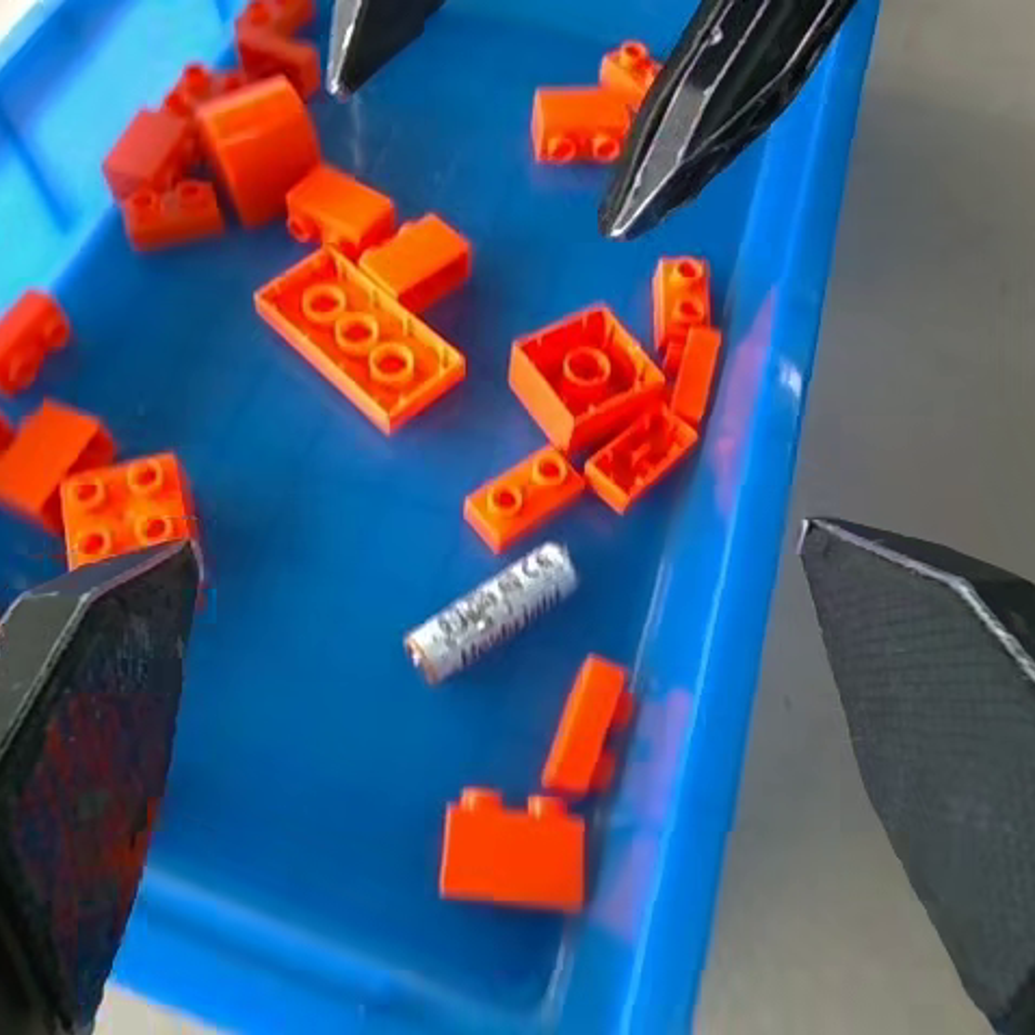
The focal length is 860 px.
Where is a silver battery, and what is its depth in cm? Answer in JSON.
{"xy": [507, 600], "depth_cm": 20.4}
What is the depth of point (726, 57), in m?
0.15
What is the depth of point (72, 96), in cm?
25.8
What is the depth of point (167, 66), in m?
0.29
